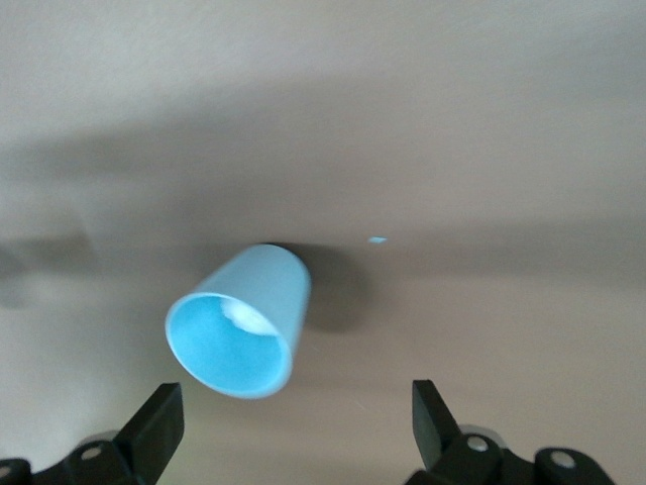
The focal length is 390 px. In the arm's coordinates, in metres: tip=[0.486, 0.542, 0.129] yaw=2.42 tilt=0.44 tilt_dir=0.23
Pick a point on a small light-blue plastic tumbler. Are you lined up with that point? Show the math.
Small light-blue plastic tumbler: pixel (234, 328)
Going straight down, the gripper lands at: (354, 252)
Gap right in the image ≈ -0.074 m
Gap up in the image ≈ -0.043 m
Image right, in the arm's axes = (cos(yaw), sin(yaw)) = (cos(2.42), sin(2.42)) = (-0.751, 0.661)
Image up, in the arm's axes = (-sin(yaw), cos(yaw)) = (-0.661, -0.751)
Move = gap right × image right + gap up × image up = -0.074 × (-0.751, 0.661) + (-0.043) × (-0.661, -0.751) = (0.084, -0.017) m
New position = tip + move = (0.486, 0.542) + (0.084, -0.017) = (0.570, 0.525) m
Distance to move = √(0.084² + (-0.017)²) = 0.086 m
Lined up (within 0.02 m)? 0.086 ≥ 0.02, so no
